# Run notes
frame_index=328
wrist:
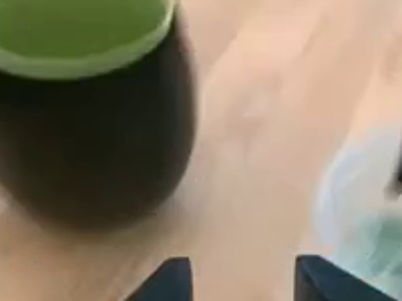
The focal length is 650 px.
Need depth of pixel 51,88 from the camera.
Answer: Maybe 24.3 centimeters.
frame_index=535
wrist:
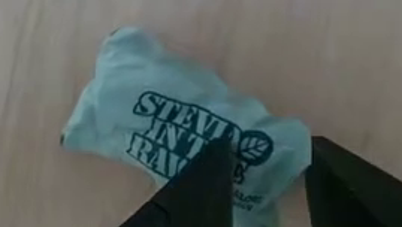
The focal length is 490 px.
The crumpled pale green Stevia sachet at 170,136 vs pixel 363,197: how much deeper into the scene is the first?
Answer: Approximately 3.1 centimeters.
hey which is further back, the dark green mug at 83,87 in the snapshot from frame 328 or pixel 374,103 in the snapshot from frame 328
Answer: Pixel 374,103 in the snapshot from frame 328 is more distant.
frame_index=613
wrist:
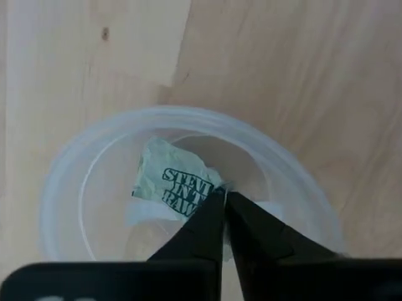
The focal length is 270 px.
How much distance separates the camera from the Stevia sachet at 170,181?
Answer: 13.1 centimeters from the camera.
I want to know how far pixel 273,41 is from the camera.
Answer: About 11.4 centimeters.
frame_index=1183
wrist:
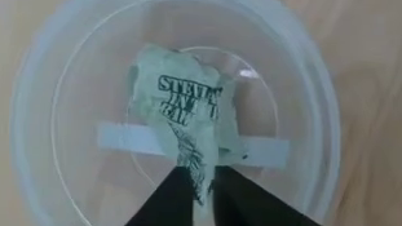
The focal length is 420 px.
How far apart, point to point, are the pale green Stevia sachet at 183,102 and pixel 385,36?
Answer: Around 7.9 centimeters.
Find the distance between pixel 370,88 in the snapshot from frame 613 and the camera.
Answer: It's about 11.1 centimeters away.
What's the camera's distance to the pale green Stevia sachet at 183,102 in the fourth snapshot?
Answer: That's 16.2 centimeters.
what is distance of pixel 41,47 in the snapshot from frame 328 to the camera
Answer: It's roughly 29.3 centimeters from the lens.
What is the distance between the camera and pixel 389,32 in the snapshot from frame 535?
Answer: Approximately 10.7 centimeters.
